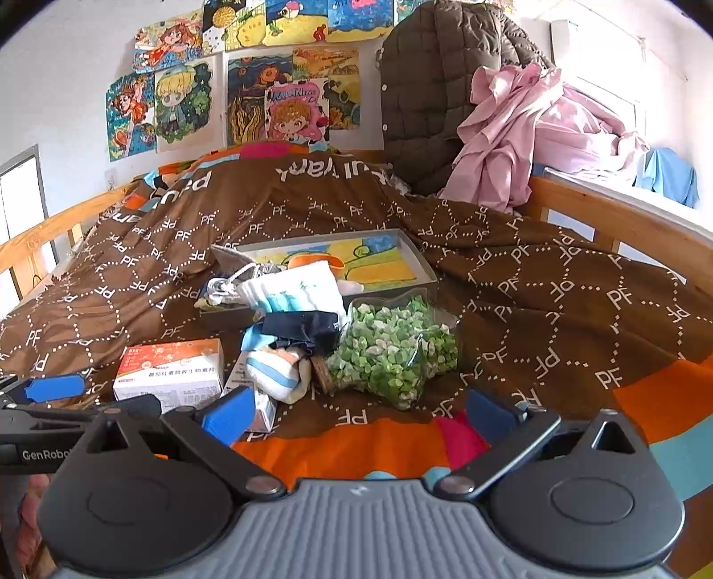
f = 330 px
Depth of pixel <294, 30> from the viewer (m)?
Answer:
Roughly 0.940 meters.
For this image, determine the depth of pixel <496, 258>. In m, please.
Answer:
Roughly 0.481 meters.
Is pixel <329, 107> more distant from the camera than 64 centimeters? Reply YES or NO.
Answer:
YES.
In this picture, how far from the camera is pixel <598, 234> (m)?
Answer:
Roughly 0.432 meters.
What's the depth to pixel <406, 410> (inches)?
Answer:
Roughly 13.2 inches.
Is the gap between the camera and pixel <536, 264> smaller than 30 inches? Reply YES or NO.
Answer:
YES.
